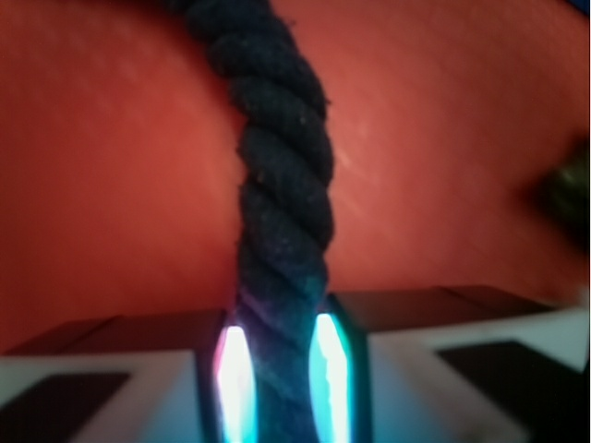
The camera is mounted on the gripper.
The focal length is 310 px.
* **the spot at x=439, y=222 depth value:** 8 centimetres
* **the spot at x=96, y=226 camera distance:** 7 centimetres
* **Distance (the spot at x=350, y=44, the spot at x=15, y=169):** 9 centimetres
